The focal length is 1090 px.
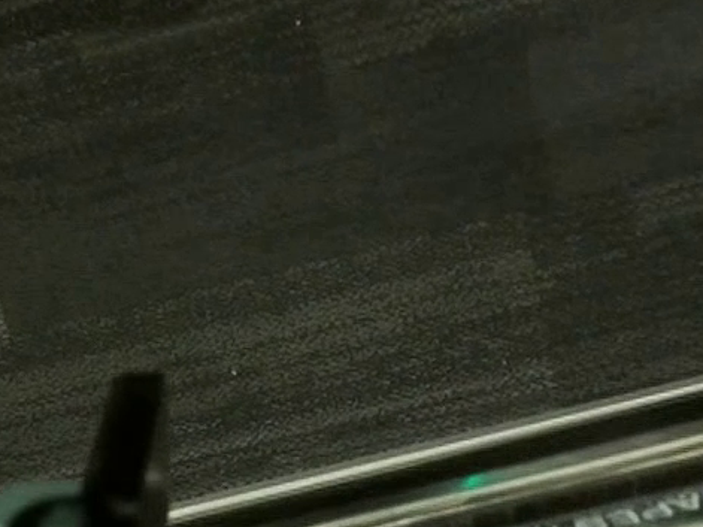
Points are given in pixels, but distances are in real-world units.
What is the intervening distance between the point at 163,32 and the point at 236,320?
280 mm

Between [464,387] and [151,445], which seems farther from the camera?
[464,387]

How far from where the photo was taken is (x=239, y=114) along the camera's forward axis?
1.04 m

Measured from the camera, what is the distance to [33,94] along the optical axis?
3.409ft

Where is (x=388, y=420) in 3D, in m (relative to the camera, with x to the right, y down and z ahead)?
(0.036, 0.156, 1.083)

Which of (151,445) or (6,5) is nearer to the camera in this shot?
(151,445)

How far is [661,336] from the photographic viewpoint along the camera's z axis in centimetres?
107.1

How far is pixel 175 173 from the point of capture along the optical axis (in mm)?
1050

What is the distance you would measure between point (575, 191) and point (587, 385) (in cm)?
18.8

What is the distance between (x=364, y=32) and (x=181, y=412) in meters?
0.41

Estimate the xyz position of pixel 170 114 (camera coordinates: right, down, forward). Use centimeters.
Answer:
(-17.2, -14.0, 104.4)

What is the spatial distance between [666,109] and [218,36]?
16.44 inches

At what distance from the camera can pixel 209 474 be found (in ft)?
3.57

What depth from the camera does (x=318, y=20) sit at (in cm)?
103.6

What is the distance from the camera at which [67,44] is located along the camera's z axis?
40.75 inches

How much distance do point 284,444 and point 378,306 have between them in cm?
16.8

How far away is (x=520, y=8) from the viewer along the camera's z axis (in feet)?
3.40

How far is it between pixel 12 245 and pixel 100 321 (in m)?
0.11

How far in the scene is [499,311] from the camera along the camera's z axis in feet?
3.51

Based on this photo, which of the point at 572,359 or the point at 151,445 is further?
the point at 572,359

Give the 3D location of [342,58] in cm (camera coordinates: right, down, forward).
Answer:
(-1.1, -18.8, 104.0)
